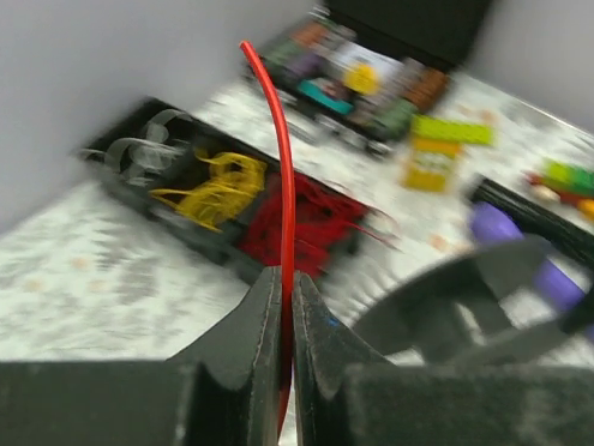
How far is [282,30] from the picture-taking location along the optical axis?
0.840m

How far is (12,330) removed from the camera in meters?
0.543

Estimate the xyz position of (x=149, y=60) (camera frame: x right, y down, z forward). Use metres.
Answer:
(-0.207, -0.228, 0.655)

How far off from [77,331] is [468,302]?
43.2cm

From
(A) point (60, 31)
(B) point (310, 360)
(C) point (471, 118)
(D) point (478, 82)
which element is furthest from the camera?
(D) point (478, 82)

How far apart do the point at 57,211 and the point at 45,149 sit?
8.9cm

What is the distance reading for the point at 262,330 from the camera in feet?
0.306

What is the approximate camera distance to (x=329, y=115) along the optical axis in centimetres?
71.1

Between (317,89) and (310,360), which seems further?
(317,89)

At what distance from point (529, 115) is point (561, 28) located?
0.136 meters

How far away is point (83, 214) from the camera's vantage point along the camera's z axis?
2.108 ft

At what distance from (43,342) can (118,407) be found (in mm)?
588

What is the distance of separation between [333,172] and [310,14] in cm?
36.2

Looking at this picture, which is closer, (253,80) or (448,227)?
(448,227)

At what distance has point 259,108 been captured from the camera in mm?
773

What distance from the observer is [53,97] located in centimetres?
57.5

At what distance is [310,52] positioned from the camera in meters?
0.793

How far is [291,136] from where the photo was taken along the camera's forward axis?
73.5cm

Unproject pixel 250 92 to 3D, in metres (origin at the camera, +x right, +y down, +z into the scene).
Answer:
(-0.079, -0.220, 0.795)

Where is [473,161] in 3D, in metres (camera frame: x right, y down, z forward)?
(0.265, -0.093, 0.709)

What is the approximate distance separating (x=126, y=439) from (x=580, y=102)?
0.904 meters

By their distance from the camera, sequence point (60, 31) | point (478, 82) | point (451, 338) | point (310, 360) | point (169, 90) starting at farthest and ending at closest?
1. point (478, 82)
2. point (169, 90)
3. point (60, 31)
4. point (451, 338)
5. point (310, 360)

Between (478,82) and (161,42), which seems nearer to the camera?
(161,42)
